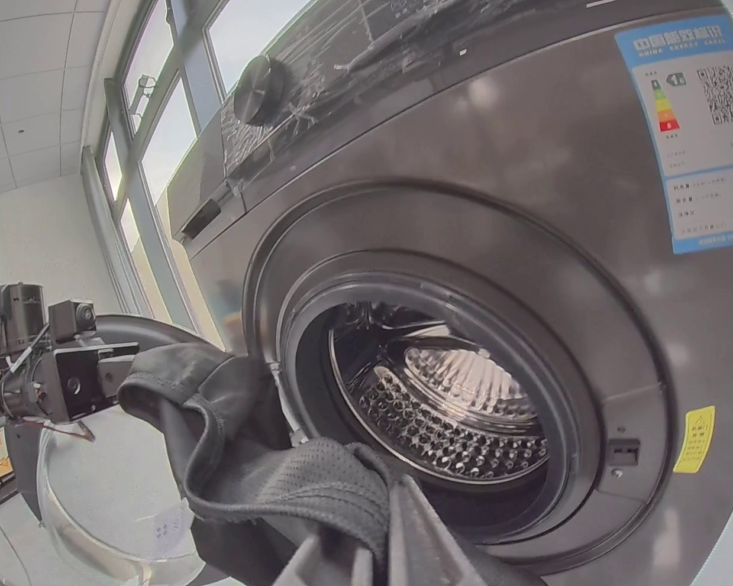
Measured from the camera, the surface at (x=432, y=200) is 0.185 m away.
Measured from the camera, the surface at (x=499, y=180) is 0.153 m away.
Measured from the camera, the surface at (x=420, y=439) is 0.449 m away.
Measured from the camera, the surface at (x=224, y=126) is 0.275 m away.
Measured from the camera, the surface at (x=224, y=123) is 0.274 m away.
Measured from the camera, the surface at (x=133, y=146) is 2.090 m away.
